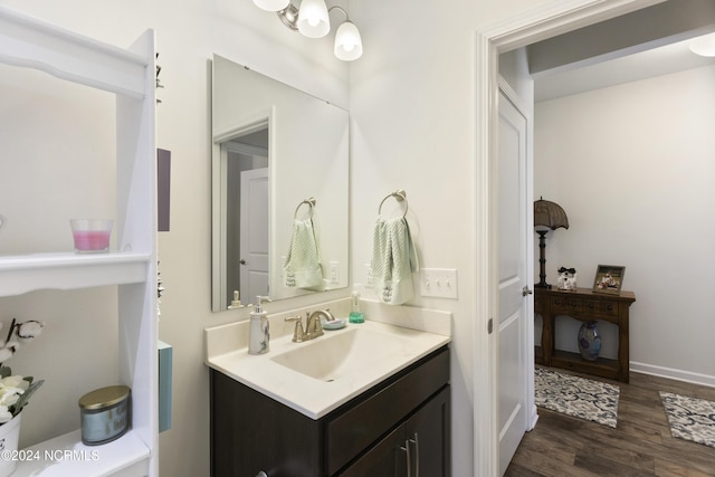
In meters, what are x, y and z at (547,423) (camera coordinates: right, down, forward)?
(1.29, 1.26, 2.29)

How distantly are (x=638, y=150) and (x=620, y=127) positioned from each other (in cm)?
26

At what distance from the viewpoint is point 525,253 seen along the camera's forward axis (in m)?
2.20

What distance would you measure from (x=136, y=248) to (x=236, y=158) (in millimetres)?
575

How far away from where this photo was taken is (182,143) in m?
1.12

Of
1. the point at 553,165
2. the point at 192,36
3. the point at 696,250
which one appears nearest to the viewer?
the point at 192,36

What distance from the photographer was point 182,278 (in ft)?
3.66

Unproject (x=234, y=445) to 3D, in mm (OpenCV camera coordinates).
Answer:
(-398, 666, 1089)

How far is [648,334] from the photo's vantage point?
10.0ft

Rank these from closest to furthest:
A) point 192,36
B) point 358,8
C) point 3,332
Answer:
point 3,332
point 192,36
point 358,8

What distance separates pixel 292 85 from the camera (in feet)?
4.94

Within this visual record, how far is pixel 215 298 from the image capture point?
120cm

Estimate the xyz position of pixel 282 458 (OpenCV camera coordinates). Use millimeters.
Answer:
(-211, 615, 945)

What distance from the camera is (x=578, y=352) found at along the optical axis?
335 centimetres

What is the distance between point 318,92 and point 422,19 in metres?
0.57

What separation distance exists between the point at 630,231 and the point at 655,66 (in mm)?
1390

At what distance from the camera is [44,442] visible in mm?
804

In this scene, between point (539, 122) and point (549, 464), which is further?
point (539, 122)

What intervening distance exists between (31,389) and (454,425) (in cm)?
143

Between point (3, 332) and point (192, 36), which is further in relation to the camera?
point (192, 36)

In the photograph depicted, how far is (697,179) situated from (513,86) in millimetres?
2156

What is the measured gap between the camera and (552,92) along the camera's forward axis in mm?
3305

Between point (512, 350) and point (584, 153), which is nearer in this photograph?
point (512, 350)
